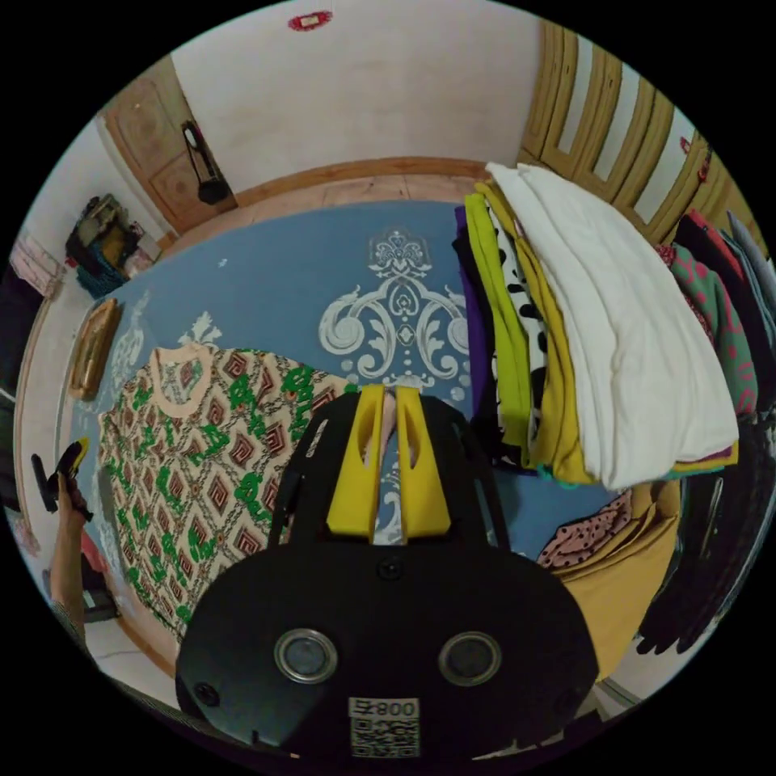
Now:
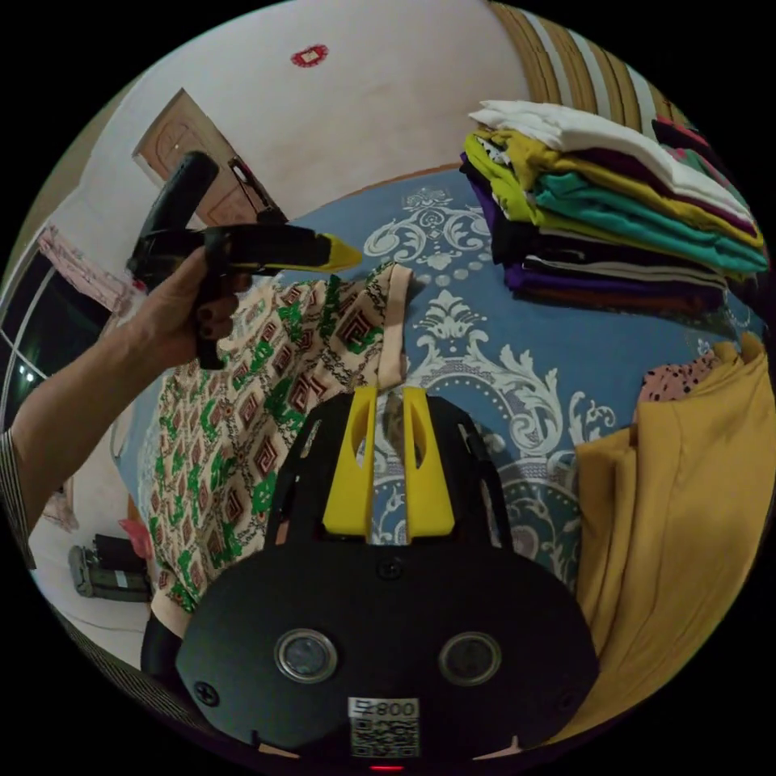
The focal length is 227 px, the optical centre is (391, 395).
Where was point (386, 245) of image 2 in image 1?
[348, 337]
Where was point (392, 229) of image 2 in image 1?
[355, 306]
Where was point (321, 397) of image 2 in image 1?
hidden
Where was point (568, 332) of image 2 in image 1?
[512, 496]
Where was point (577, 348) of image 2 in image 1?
[515, 510]
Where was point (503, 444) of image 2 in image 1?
hidden
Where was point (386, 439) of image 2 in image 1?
hidden
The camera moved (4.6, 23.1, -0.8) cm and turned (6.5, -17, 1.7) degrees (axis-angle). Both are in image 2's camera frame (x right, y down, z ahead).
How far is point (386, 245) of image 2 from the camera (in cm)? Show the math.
Same point in image 1: (348, 337)
Lens distortion: too large to triangulate
Depth by eye ≈ 37.5 cm
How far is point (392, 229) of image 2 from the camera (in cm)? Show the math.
Same point in image 1: (355, 306)
Lens distortion: too large to triangulate
Depth by eye ≈ 39.4 cm
